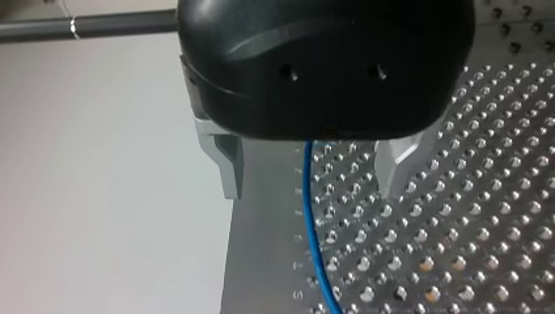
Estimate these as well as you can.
distance pixel column 70, row 262 to pixel column 33, row 155 (mm):
142
pixel column 177, row 240/pixel column 491, row 266 closer to camera:
pixel column 491, row 266
measured distance pixel column 479, row 181 to pixel column 491, row 266 (mm):
66
